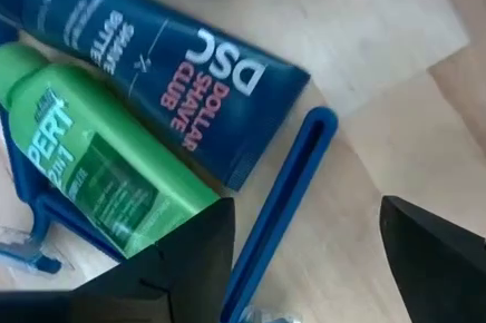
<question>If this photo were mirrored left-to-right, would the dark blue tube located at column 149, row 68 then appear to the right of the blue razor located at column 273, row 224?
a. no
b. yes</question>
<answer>b.</answer>
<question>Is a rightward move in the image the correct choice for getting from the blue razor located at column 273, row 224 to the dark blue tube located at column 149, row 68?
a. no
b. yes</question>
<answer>a.</answer>
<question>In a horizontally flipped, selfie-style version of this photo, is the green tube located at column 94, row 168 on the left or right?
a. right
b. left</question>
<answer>a.</answer>
